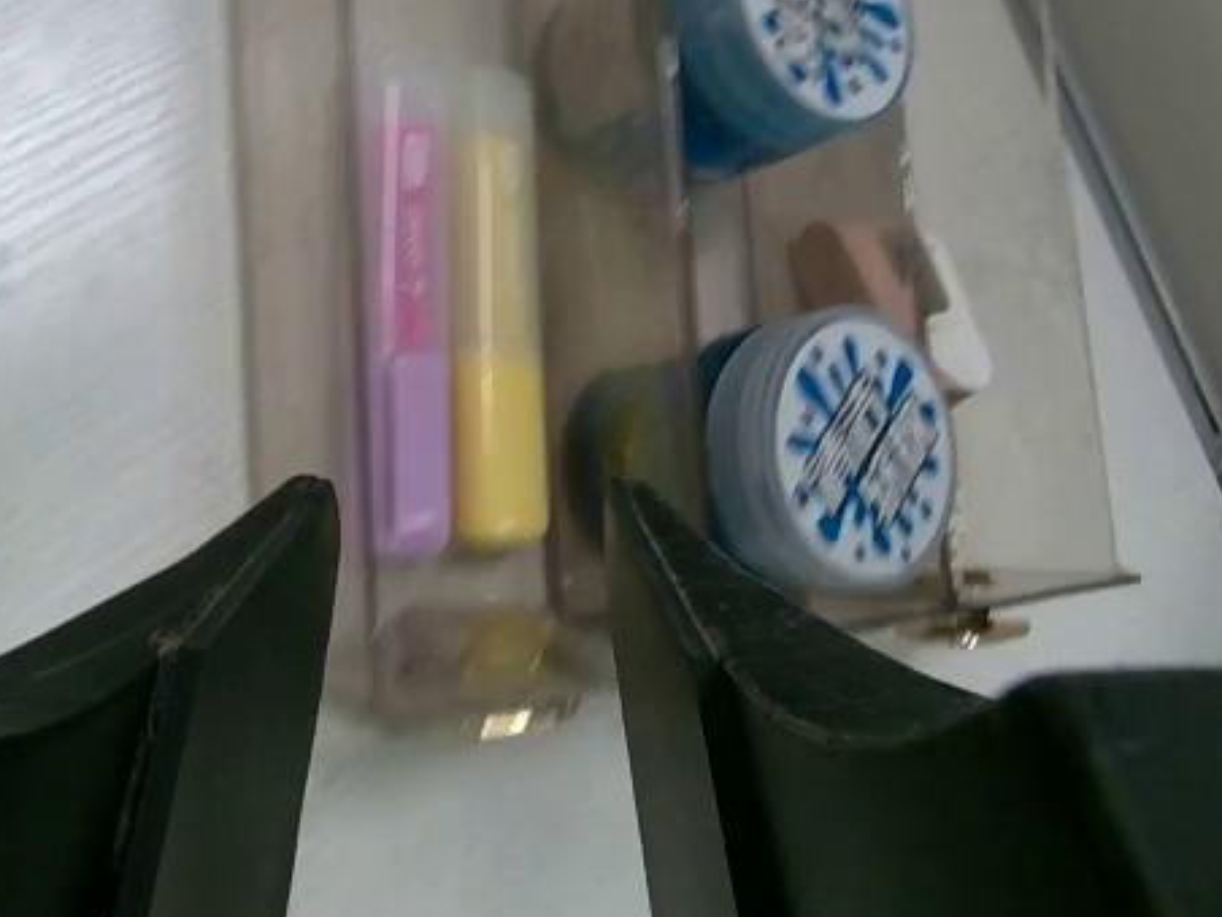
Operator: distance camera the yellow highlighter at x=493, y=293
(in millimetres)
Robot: From the lens, the yellow highlighter at x=493, y=293 is about 251 mm away.
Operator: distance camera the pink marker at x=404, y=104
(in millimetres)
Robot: From the lens, the pink marker at x=404, y=104 is about 252 mm away.
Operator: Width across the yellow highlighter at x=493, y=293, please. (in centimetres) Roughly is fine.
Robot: A gripper closing on the yellow highlighter at x=493, y=293 needs an opening of about 2 cm.
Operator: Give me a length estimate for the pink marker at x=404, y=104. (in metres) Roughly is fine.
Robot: In the real world, the longest dimension of the pink marker at x=404, y=104 is about 0.12 m.
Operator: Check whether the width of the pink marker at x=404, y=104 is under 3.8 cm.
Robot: yes
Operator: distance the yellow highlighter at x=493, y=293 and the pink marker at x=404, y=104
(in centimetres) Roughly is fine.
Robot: distance from the yellow highlighter at x=493, y=293 to the pink marker at x=404, y=104 is roughly 5 cm
